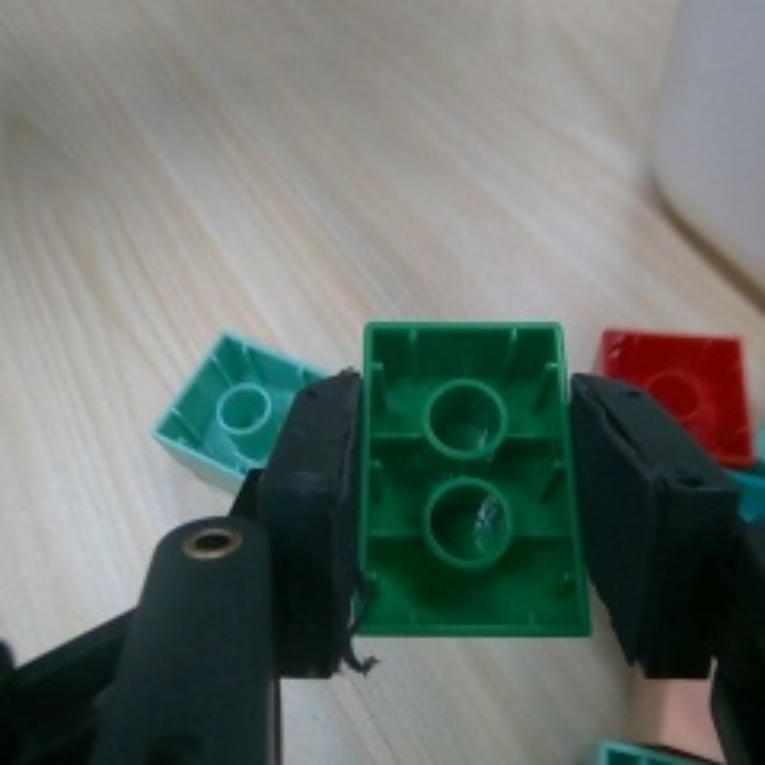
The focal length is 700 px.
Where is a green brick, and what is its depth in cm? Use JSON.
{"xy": [470, 540], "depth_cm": 9.7}
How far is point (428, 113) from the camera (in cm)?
23.7
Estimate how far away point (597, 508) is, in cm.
8.8
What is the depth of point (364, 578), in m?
0.09
